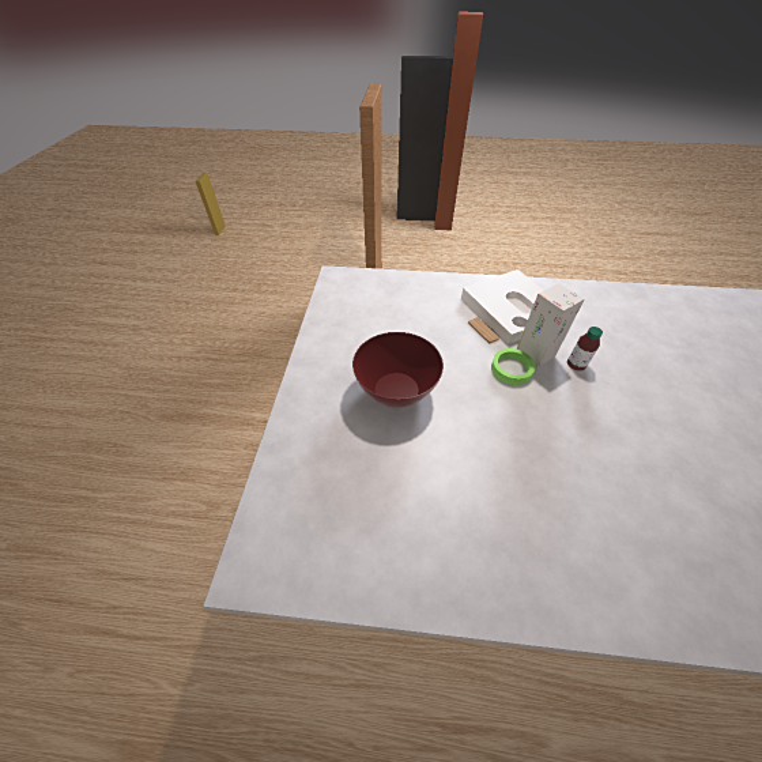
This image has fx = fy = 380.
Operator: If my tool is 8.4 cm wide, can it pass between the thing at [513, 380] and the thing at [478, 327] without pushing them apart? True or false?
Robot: False
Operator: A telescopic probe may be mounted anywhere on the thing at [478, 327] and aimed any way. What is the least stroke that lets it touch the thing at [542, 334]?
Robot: 5.3 cm
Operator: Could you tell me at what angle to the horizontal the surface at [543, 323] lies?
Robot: 90 degrees
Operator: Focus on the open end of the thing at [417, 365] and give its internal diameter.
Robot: 19.1 cm
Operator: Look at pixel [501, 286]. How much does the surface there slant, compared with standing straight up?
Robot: 89 degrees
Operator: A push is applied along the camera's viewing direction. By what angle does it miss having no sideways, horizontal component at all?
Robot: 40 degrees
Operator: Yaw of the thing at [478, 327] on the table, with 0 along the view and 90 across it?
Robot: 28 degrees
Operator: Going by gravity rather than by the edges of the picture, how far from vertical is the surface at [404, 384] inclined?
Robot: 89 degrees
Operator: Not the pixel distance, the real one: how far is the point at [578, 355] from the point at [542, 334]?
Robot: 11.1 cm
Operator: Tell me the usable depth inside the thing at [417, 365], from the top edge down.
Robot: 9.2 cm
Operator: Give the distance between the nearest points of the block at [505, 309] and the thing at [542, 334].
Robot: 1.8 cm
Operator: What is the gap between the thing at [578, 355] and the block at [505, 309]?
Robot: 10.6 cm
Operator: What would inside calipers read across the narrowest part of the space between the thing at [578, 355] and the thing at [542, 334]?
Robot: 2.8 cm
